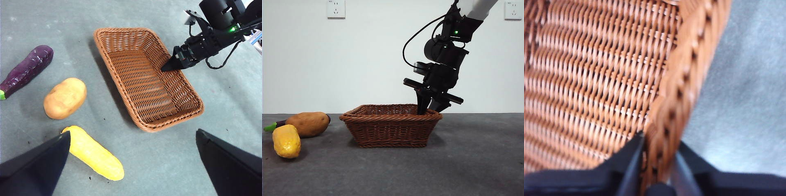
Q1. I'd like to know the distance between the spot at x=571, y=78 and the basket at x=680, y=107. Reply in plain English.
A1. Straight-line distance, the spot at x=571, y=78 to the basket at x=680, y=107: 4.7 in.

Q2. Which is the far one, the spot at x=596, y=41 or the basket at x=680, y=107? Reply in plain English.
A2. Between the spot at x=596, y=41 and the basket at x=680, y=107, the one lying at greater depth is the spot at x=596, y=41.

Q3. Okay, the spot at x=682, y=120 versus the spot at x=571, y=78: which one's closer to the camera? Reply in plain English.
A3. Comparing the spot at x=682, y=120 with the spot at x=571, y=78, the nearer to the camera is the spot at x=682, y=120.

Q4. Is the spot at x=696, y=60 less than 8 in out from the lens? True or false?
A4. true

Q5. Let me know the depth of the spot at x=599, y=167. Reply in plain English.
A5. The distance from the camera to the spot at x=599, y=167 is 3.3 in.

Q6. Distance of the spot at x=772, y=137 from the lens? Reply in plain English.
A6. The z-distance from the camera to the spot at x=772, y=137 is 5.5 in.

Q7. Where along the depth axis is the spot at x=536, y=105, counting from the camera? Reply in plain English.
A7. The spot at x=536, y=105 sits 7.0 in from the camera.

